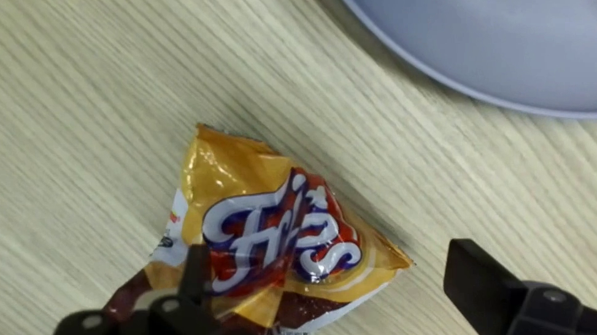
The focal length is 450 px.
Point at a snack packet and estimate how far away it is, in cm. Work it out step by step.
Position in the image: (302, 261)
Opposite edges: (168, 219), (349, 311)
Size in pixels = √((349 − 168)² + (311 − 219)²) = 203 px
Physical size ≈ 8.2 cm
Distance from the camera = focal length × physical size ÷ size in pixels = 450 × 8.2 ÷ 203 = 18.2 cm
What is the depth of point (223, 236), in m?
0.164
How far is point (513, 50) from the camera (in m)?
0.184
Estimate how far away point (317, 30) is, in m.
0.189
